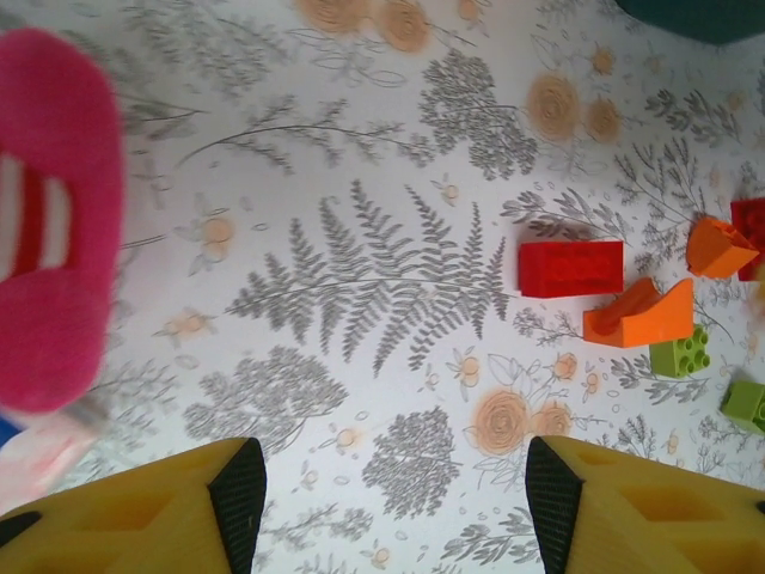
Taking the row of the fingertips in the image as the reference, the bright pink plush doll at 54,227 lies above it.
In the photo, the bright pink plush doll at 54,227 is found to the left of the gripper.
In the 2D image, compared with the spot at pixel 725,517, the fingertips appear higher.
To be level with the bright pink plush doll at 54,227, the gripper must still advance 7 centimeters.
